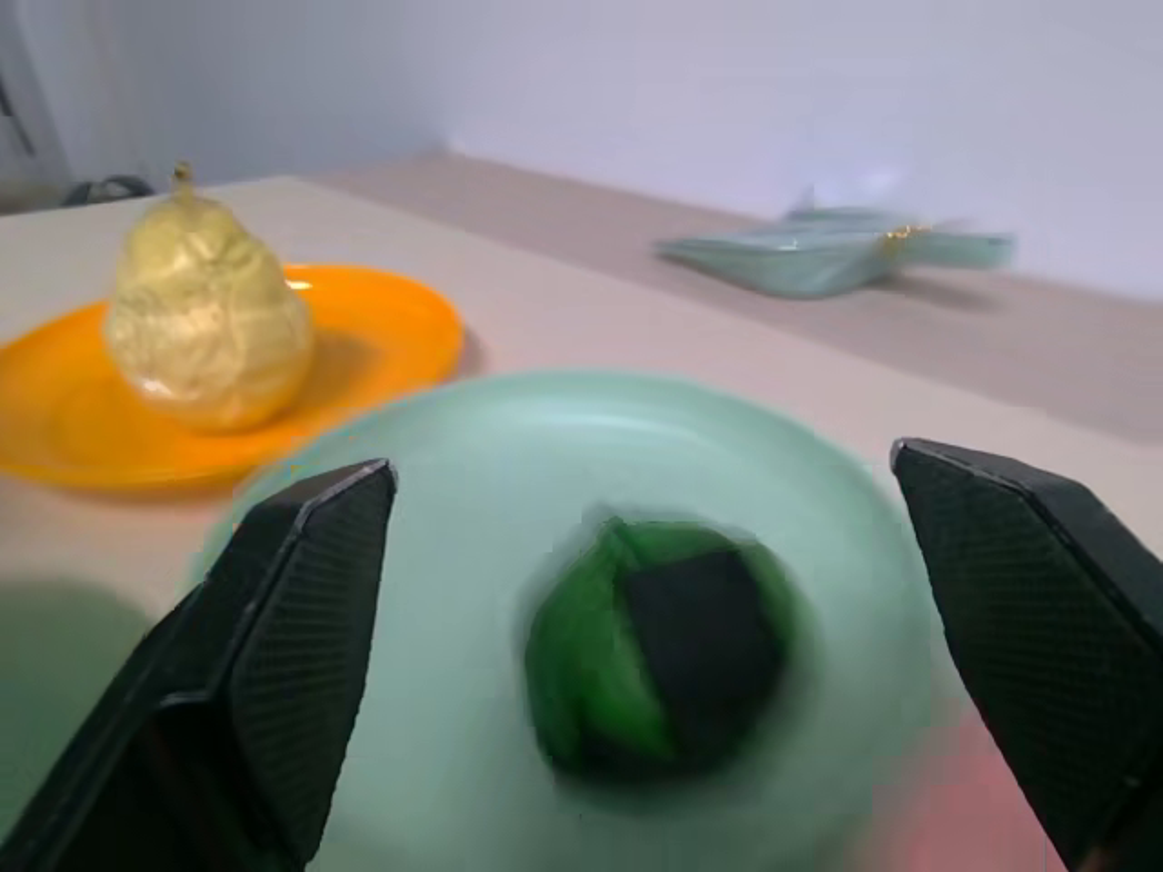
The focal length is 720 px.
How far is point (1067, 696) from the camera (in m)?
0.067
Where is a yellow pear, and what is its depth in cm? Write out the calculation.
Position in the image: (208, 327)
Edge pixels: (132, 384), (268, 250)
Size in pixels = √((268 - 132)² + (384 - 250)²) = 191 px
Physical size ≈ 7.0 cm
Distance = focal length × physical size / size in pixels = 720 × 7.0 / 191 = 26.4 cm
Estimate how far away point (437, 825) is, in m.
0.137
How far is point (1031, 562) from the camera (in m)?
0.072
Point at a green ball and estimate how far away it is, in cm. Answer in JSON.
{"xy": [640, 694], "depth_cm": 14.6}
